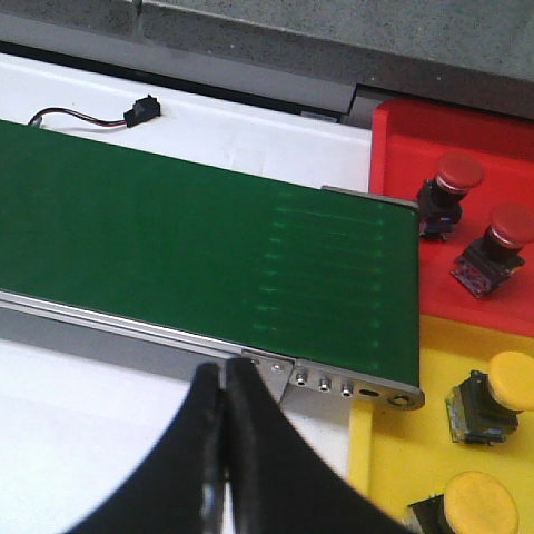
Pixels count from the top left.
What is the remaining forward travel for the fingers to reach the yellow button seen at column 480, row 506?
12.5 centimetres

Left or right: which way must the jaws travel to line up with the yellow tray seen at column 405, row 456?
Right

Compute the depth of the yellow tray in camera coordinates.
37.6 centimetres

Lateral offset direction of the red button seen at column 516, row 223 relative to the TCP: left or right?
Right

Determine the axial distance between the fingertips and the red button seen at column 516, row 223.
29.2 centimetres

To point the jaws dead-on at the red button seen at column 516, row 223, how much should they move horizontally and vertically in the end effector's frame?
Right by 21.3 centimetres and down by 5.0 centimetres

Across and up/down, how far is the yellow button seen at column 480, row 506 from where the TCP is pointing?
Right by 13.1 centimetres and down by 15.2 centimetres

